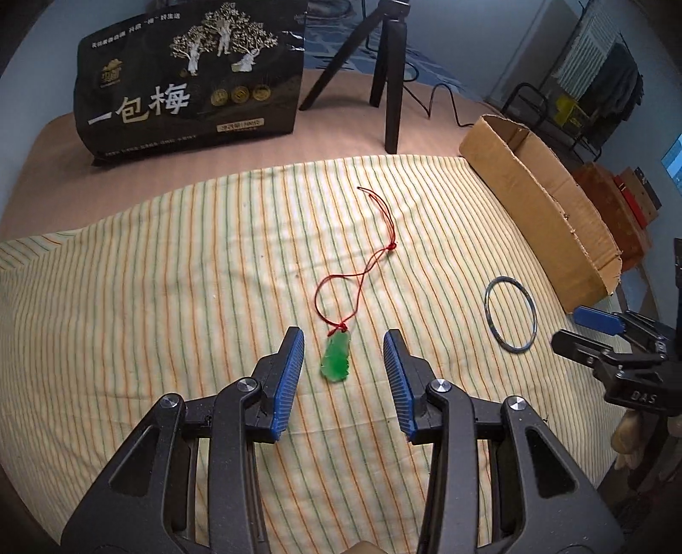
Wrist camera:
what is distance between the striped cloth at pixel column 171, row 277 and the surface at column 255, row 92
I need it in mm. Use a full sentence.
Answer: Measured point to point, the striped cloth at pixel column 171, row 277 and the surface at column 255, row 92 are 176 mm apart.
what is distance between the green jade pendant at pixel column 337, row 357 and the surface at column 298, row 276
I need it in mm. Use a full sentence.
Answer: Measured point to point, the green jade pendant at pixel column 337, row 357 and the surface at column 298, row 276 are 58 mm apart.
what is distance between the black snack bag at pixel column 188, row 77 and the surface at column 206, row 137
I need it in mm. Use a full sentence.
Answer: Measured point to point, the black snack bag at pixel column 188, row 77 and the surface at column 206, row 137 are 67 mm apart.
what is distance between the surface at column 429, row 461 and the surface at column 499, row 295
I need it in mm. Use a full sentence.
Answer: Measured point to point, the surface at column 429, row 461 and the surface at column 499, row 295 are 149 mm apart.
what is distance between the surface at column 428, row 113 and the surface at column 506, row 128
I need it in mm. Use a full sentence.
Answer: Measured point to point, the surface at column 428, row 113 and the surface at column 506, row 128 are 126 mm apart.
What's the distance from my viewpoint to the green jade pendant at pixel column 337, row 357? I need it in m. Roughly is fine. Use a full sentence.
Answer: The range from the camera to the green jade pendant at pixel column 337, row 357 is 0.15 m.
